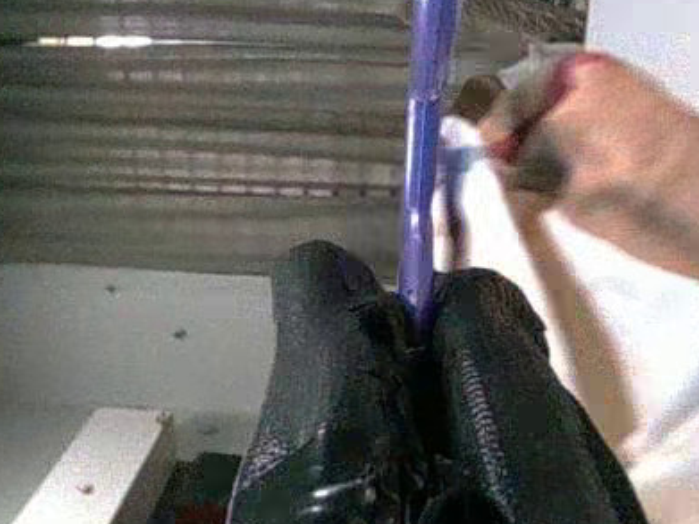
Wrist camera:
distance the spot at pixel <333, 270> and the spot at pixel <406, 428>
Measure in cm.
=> 2.7
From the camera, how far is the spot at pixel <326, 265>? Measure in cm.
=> 8.8
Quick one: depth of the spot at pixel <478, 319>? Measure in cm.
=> 8.1
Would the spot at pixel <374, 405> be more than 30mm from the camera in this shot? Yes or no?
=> Yes
